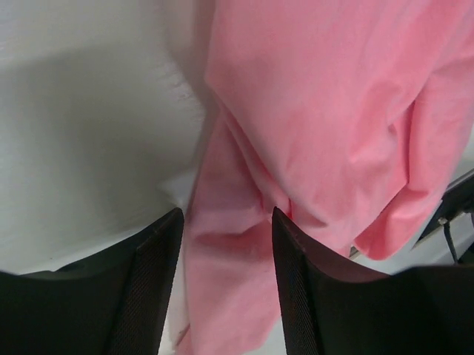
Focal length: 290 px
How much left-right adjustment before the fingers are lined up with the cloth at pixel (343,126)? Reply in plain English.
The sideways correction needed to align the end effector with the cloth at pixel (343,126) is 6.3 cm right.

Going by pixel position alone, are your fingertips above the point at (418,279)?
Yes.

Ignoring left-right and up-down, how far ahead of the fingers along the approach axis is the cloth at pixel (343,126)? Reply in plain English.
To be level with the cloth at pixel (343,126), the gripper must still advance 4.0 cm.

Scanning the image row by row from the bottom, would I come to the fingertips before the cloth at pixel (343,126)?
Yes.

